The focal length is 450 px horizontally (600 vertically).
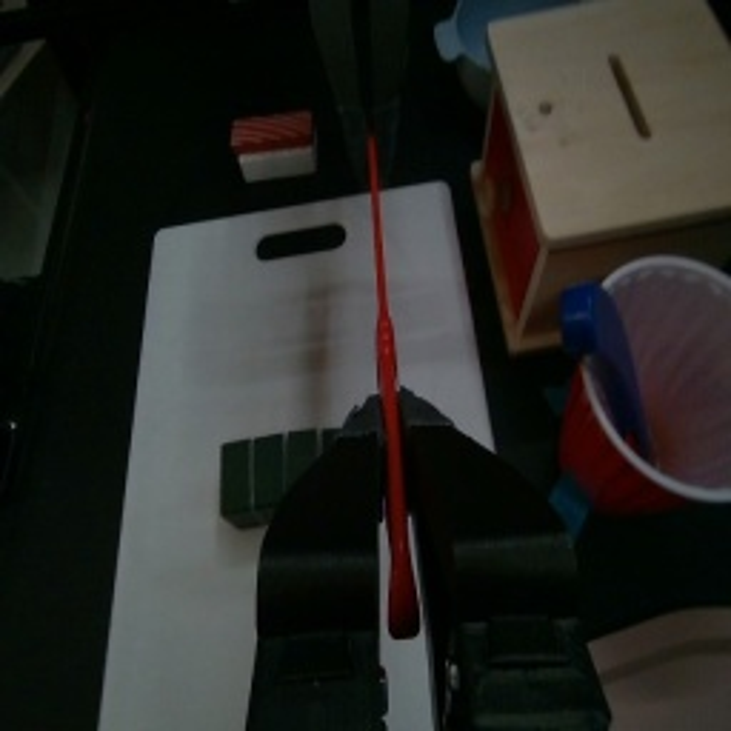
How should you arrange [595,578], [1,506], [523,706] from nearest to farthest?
[523,706] → [595,578] → [1,506]

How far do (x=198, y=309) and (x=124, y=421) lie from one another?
0.089 meters

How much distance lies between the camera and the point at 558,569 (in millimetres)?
71

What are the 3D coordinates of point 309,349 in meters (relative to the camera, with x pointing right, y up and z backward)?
(-0.047, 0.010, -0.361)

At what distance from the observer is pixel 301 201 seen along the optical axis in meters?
0.417

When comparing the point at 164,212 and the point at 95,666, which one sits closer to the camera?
the point at 95,666

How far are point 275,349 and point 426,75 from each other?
278 millimetres

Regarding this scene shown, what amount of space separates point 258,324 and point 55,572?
196mm

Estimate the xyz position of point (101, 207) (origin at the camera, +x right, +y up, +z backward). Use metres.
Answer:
(-0.261, 0.117, -0.432)

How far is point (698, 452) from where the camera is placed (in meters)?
0.255

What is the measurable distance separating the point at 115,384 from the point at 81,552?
0.328ft

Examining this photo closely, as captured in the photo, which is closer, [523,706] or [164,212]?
[523,706]

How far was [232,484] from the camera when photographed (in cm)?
29.0

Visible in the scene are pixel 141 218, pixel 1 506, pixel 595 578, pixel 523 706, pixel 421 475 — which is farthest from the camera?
pixel 141 218

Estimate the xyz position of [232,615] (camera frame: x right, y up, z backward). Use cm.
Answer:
(-9.0, -12.3, -29.4)

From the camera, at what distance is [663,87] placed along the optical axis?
0.278 meters

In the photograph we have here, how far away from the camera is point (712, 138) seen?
260 mm

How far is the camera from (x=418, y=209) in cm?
40.4

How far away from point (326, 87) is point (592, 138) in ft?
0.970

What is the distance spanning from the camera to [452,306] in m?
0.366

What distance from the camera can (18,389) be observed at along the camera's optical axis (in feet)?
1.153

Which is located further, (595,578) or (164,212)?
(164,212)

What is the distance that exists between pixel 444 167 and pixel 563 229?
7.70 inches
